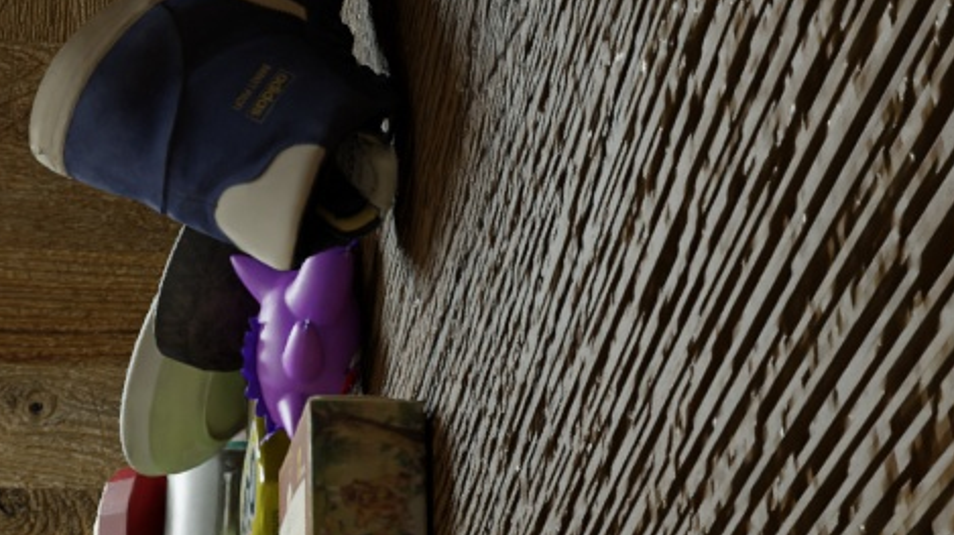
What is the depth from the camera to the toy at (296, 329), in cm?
81.5
